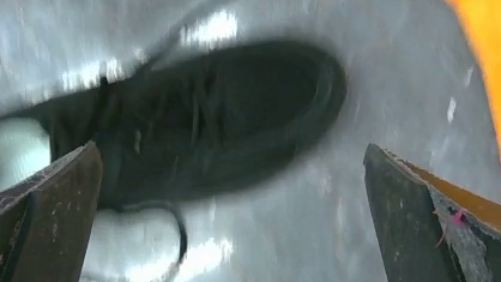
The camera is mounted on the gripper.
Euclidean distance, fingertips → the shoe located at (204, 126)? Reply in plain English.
Close to 0.117 m.
